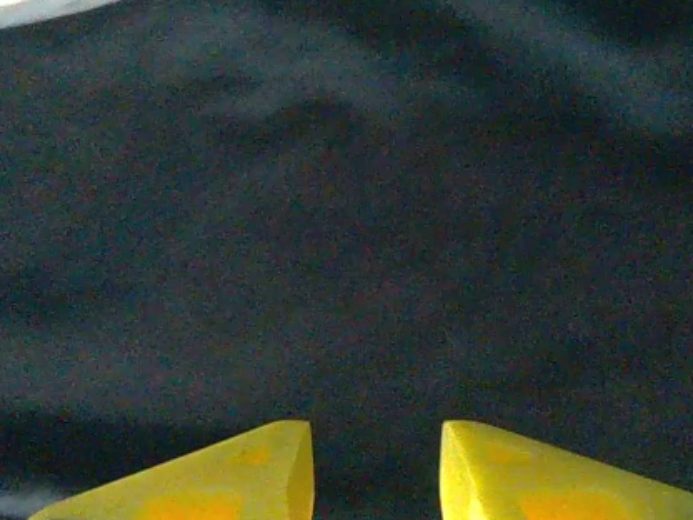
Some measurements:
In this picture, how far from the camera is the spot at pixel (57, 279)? about 17.6 cm
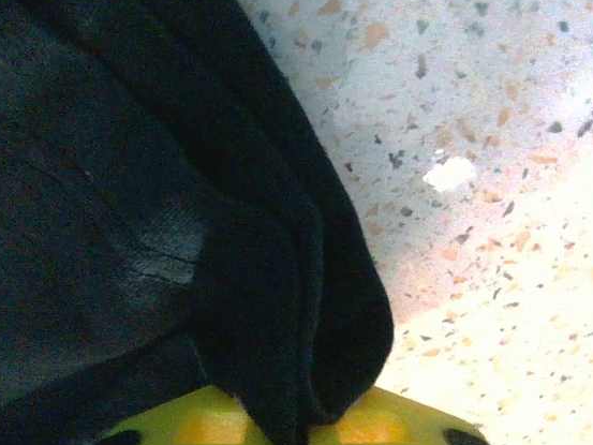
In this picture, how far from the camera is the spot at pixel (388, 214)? about 8.7 cm
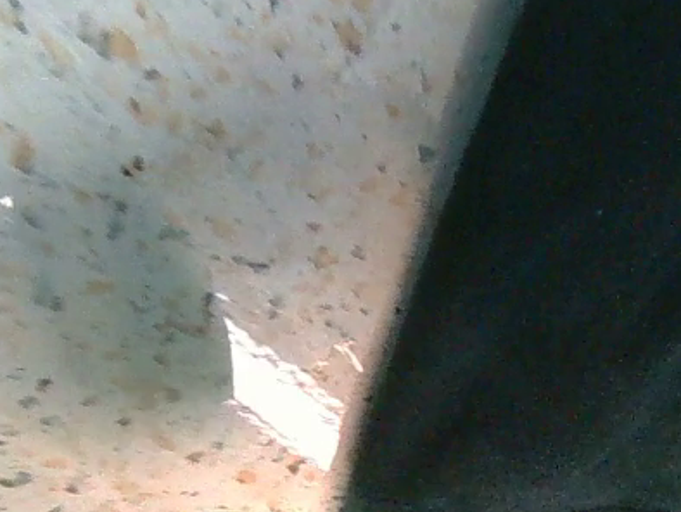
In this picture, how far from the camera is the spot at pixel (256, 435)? about 11.0 cm
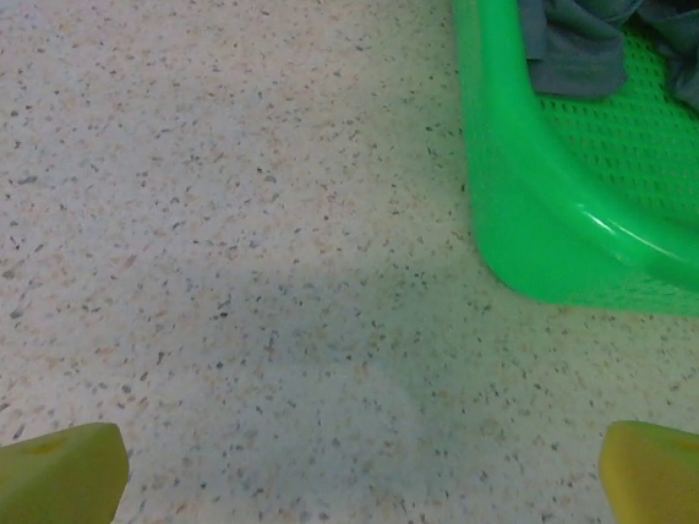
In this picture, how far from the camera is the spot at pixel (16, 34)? about 23.7 cm
